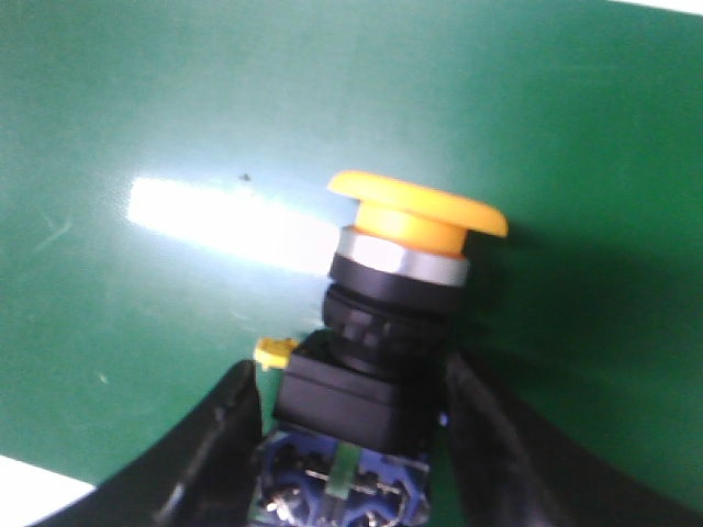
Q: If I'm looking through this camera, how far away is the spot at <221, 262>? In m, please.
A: Its depth is about 0.129 m.
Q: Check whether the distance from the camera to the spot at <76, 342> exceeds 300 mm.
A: Nope
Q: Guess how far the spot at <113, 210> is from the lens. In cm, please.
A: 13.2 cm from the camera.
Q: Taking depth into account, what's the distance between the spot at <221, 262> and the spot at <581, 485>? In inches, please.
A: Best guess: 3.6 in.
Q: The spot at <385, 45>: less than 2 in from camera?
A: Nope
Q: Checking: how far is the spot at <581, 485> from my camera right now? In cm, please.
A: Looks like 6.8 cm.
